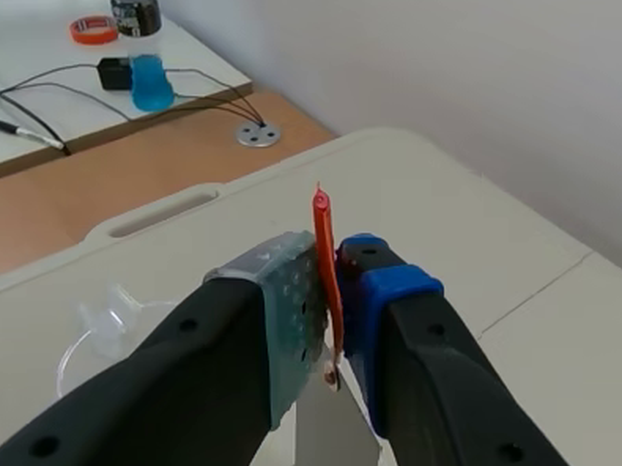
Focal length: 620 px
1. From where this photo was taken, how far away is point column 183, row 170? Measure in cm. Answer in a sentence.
The distance from the camera to point column 183, row 170 is 98.2 cm.
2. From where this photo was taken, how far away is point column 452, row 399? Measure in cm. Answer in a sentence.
The distance from the camera to point column 452, row 399 is 7.3 cm.
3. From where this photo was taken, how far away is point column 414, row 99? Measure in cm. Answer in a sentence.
The distance from the camera to point column 414, row 99 is 84.8 cm.
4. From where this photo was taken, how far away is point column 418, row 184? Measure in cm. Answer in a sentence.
The distance from the camera to point column 418, row 184 is 59.3 cm.
